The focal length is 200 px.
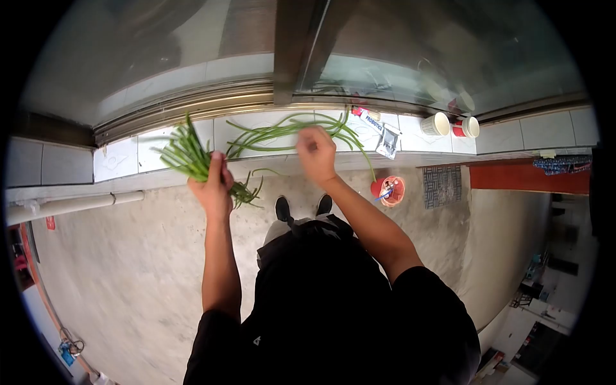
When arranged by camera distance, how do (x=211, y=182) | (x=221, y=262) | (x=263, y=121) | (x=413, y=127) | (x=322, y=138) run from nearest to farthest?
(x=211, y=182) → (x=221, y=262) → (x=322, y=138) → (x=263, y=121) → (x=413, y=127)

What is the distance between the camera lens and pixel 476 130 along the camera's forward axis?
462 millimetres

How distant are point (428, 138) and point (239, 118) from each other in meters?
0.569

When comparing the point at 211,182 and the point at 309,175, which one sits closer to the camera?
the point at 211,182

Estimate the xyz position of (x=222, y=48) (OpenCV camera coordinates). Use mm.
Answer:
(-394, -687, 695)

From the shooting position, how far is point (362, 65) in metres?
0.483

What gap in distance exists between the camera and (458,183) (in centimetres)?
179.6

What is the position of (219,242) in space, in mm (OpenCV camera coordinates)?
(-166, 96, 347)

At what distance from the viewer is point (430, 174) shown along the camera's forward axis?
1.732 meters

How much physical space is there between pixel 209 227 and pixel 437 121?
2.053 ft

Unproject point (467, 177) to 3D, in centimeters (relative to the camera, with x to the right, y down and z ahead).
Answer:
(200.3, -19.1, 182.7)

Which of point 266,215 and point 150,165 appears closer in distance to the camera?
point 150,165

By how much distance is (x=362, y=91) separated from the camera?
0.478 metres

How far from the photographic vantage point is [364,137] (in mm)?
495

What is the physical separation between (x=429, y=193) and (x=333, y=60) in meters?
1.780

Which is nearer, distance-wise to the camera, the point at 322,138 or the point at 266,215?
the point at 322,138

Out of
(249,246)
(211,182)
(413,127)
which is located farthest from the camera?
(249,246)

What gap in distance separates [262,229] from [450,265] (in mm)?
2337

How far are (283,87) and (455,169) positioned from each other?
225.3cm

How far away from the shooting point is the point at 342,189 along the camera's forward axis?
428mm

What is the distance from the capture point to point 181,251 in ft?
4.745

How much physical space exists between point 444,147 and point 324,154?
1.559 ft

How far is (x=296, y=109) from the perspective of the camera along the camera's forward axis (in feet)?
1.526
